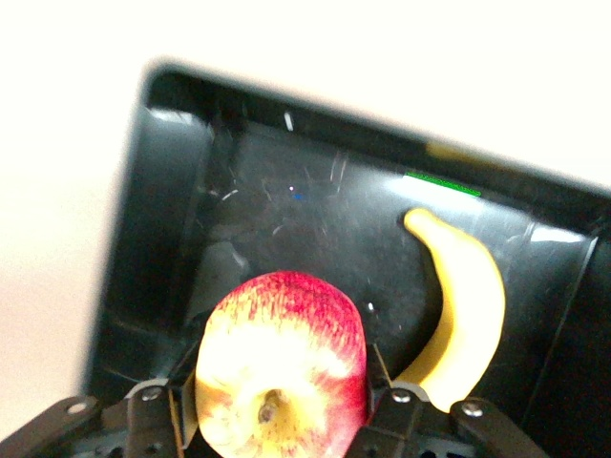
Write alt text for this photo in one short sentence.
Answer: A robot gripper at an apple, with a banana lying in a black tray.
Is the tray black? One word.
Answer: Yes
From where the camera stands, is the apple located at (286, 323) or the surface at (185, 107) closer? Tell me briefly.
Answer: That would be the apple located at (286, 323).
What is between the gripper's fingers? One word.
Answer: Apple
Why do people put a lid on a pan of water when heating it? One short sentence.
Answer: A lid traps heat so the water boils faster.
